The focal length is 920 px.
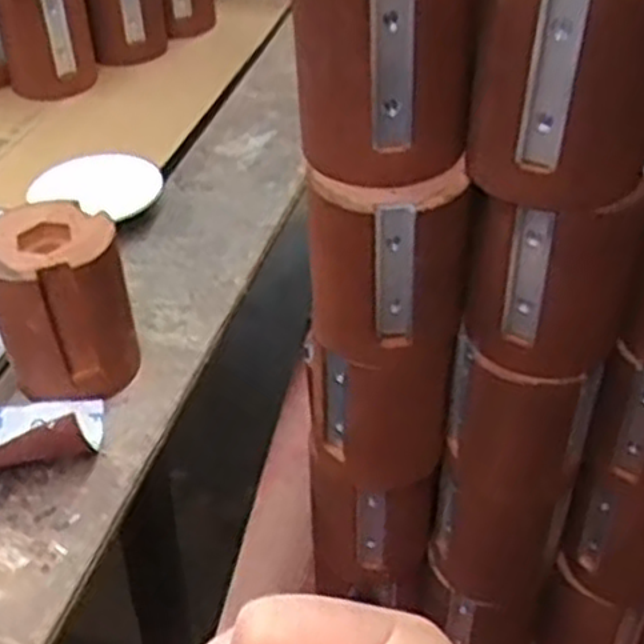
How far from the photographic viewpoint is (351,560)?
0.60 metres

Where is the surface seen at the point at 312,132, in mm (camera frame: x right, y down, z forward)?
(-5, -89, 433)

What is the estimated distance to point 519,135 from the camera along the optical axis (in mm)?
394

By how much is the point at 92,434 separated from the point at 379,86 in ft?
0.87

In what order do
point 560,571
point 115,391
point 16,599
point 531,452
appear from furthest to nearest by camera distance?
1. point 560,571
2. point 115,391
3. point 531,452
4. point 16,599

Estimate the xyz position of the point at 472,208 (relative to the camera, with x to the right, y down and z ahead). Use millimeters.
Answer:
(71, -53, 435)

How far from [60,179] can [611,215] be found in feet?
1.48

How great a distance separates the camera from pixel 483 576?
0.58m

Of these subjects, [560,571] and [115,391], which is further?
[560,571]

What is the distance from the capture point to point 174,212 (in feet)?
2.30

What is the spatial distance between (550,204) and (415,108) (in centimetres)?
7.2

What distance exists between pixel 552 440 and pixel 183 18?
0.63m

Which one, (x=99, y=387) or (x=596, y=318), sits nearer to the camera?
(x=596, y=318)

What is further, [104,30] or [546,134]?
[104,30]

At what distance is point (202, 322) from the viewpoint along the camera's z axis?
23.46 inches

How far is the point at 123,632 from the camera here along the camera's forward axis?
1039 millimetres

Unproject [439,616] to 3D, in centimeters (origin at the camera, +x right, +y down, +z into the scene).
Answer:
(8.1, 20.5, 63.9)

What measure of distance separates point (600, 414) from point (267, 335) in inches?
40.22

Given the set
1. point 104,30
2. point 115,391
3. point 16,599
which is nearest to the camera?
point 16,599

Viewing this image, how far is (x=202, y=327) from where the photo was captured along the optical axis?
591 millimetres

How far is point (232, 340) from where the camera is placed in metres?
1.56

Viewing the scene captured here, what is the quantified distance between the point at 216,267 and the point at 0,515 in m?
0.24

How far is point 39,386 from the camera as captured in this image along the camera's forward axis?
0.53m
